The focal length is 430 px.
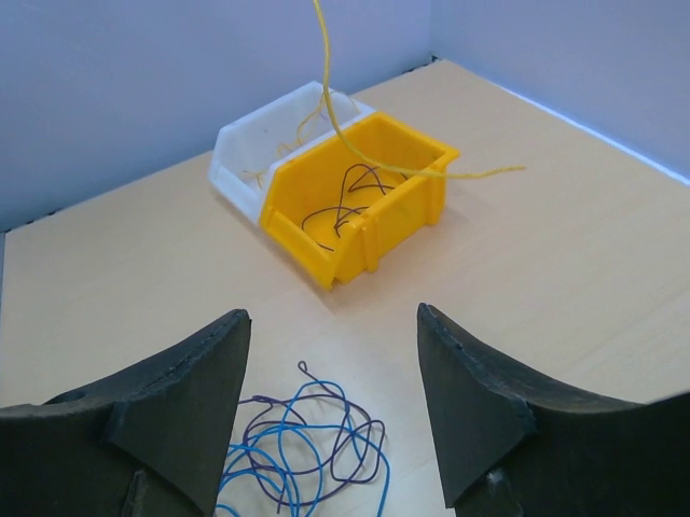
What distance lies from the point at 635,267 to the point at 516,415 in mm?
402

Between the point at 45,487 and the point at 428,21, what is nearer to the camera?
the point at 45,487

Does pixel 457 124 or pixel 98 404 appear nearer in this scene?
pixel 98 404

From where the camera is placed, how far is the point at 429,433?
0.313 metres

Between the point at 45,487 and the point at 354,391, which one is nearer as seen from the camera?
the point at 45,487

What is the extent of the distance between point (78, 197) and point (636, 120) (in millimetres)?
732

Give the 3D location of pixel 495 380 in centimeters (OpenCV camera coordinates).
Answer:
(2.9, 2.3, 8.2)

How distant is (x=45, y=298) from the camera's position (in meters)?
0.456

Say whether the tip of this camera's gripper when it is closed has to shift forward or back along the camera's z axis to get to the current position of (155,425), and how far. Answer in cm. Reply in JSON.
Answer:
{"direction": "back", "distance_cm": 7.3}

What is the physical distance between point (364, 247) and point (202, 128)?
390 millimetres

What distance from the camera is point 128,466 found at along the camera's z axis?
67 millimetres

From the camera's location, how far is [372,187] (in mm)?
496

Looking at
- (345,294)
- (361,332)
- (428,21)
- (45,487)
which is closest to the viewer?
(45,487)

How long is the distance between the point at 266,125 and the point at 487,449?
49.0 cm

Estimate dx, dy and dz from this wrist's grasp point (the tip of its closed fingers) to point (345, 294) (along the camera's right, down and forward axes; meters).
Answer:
(0.004, 0.012, 0.258)

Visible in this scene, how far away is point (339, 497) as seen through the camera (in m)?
0.292

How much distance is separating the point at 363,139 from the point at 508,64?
29.1cm

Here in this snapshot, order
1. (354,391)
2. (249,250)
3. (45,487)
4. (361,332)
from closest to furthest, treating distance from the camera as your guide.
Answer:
1. (45,487)
2. (354,391)
3. (361,332)
4. (249,250)

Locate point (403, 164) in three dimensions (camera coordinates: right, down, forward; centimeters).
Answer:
(6.2, -10.7, 46.7)

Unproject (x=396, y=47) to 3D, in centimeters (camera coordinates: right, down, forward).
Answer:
(8.2, -35.9, 71.1)

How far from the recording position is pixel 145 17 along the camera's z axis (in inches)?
20.30

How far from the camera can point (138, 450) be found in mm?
70

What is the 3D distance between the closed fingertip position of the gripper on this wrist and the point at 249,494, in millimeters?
220

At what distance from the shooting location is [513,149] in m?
0.522

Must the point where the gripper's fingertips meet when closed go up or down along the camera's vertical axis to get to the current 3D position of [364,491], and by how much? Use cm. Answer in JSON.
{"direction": "down", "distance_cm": 14.0}

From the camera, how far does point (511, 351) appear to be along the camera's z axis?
13.64 inches

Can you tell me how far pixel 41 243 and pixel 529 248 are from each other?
0.567 metres
